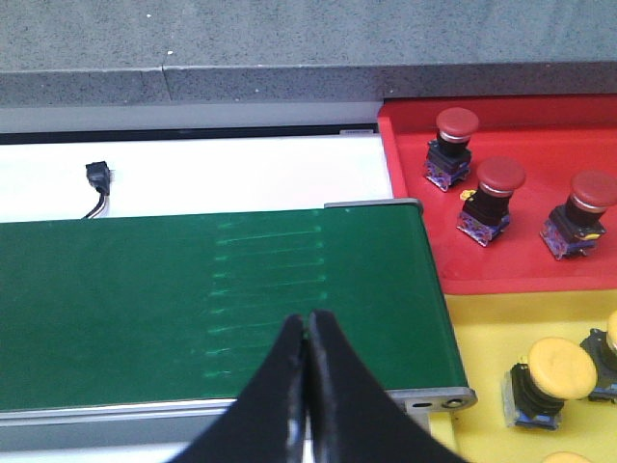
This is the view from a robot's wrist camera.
Along the camera's viewing axis, the yellow button near (562, 370) is 28.0cm out.
The distance from the yellow button near (562, 370) to the red tray near (557, 135) is 33.1cm.
To grasp the yellow button near (562, 370), the gripper must open about 3.7cm.
The depth of the red tray near (557, 135) is 52.7cm.
